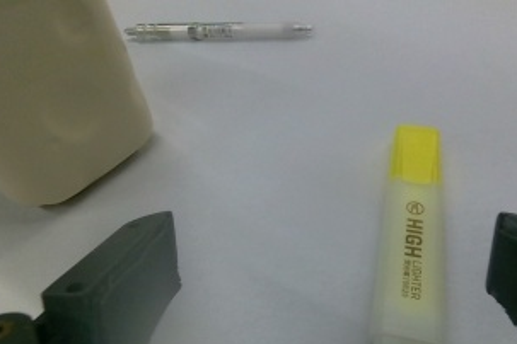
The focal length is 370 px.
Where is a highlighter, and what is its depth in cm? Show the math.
Pixel: (410, 247)
Endpoints: (380, 247), (443, 250)
Span in pixels = √((443 − 380)² + (250 − 247)²) = 63 px
Actual span ≈ 2.4 cm
Distance = focal length × actual span ÷ span in pixels = 370 × 2.4 ÷ 63 = 14.1 cm
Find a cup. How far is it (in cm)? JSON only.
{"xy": [31, 94], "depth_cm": 14.3}
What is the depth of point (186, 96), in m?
0.239
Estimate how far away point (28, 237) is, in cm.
17.3
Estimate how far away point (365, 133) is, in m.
0.208
